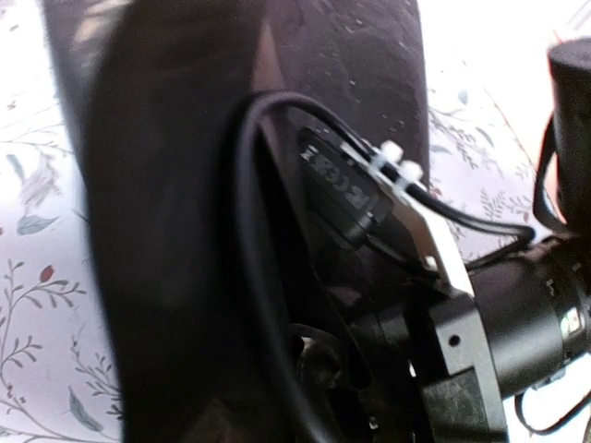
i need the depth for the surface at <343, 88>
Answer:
It's 205 mm away.
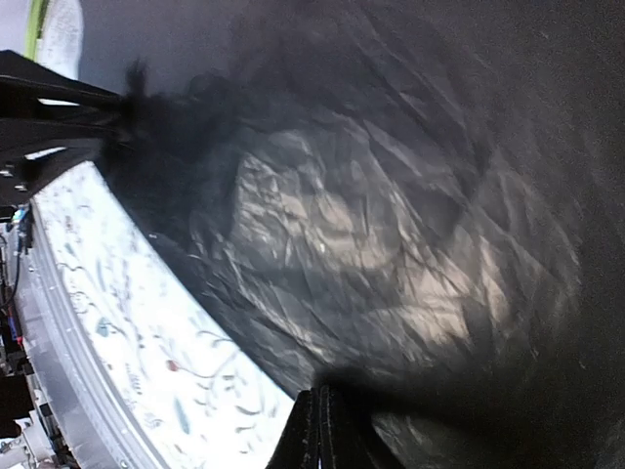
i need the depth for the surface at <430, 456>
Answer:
It's 86 mm away.
